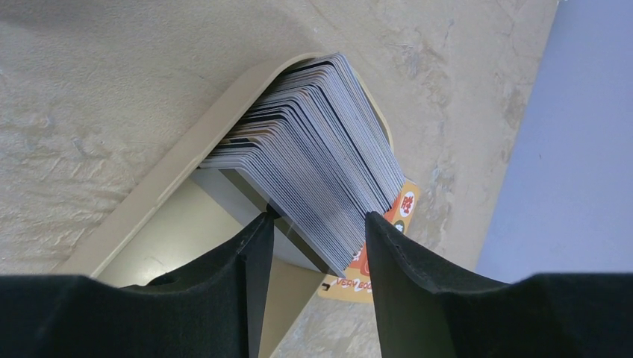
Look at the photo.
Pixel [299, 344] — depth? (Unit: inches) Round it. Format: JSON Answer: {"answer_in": 10}
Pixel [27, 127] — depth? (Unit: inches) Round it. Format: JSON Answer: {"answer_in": 5}
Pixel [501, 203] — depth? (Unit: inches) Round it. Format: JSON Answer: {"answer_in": 16}
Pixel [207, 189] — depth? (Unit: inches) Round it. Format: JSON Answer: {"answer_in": 7}
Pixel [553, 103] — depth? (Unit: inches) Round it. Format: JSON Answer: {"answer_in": 16}
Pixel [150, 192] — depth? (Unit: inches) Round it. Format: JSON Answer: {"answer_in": 5}
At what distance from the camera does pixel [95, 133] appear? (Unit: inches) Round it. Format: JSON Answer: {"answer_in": 5}
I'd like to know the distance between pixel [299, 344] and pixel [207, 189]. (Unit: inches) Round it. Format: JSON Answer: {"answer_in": 6}
